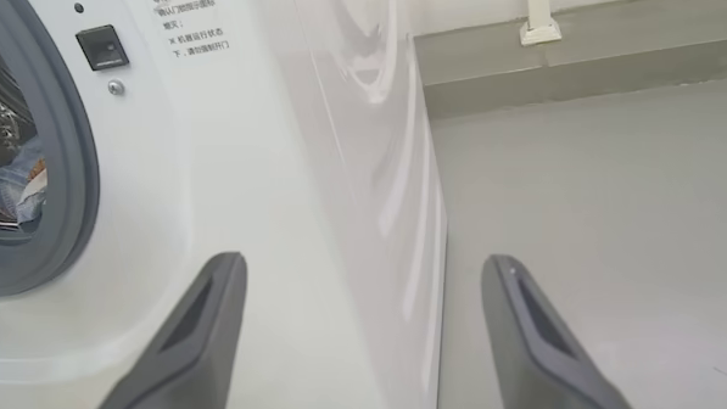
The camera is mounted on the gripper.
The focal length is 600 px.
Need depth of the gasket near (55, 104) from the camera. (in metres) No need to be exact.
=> 0.31 metres
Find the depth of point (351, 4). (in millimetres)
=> 376 millimetres
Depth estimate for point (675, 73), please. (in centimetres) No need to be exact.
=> 91 centimetres
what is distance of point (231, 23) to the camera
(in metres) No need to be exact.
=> 0.25 metres
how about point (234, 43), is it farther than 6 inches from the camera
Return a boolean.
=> True
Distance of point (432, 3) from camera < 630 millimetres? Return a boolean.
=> False
